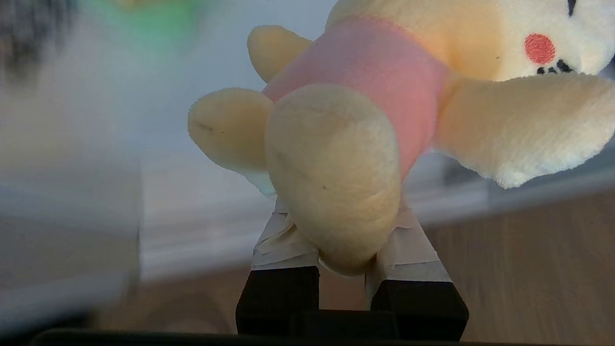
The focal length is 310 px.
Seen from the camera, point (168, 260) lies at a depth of 26.7 inches.
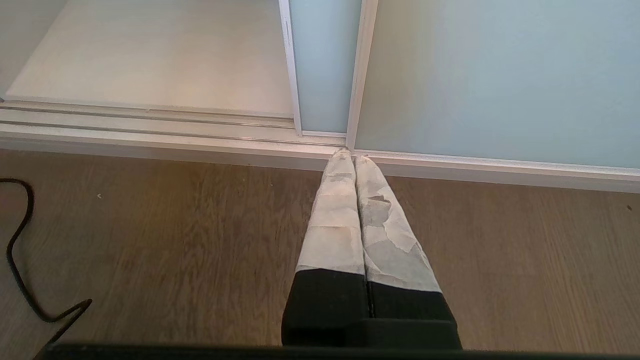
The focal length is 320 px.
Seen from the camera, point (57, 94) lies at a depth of 31.4 inches.
